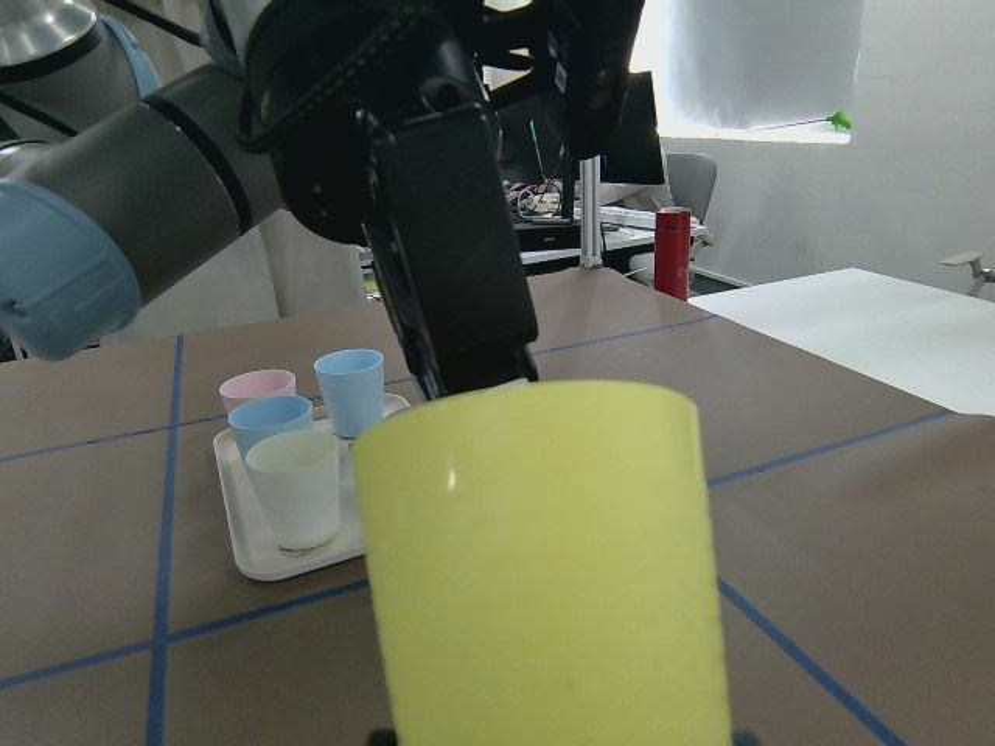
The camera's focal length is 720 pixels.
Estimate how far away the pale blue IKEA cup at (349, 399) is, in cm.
84.4
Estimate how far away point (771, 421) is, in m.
0.785
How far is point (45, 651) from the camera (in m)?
0.521
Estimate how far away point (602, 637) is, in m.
0.128
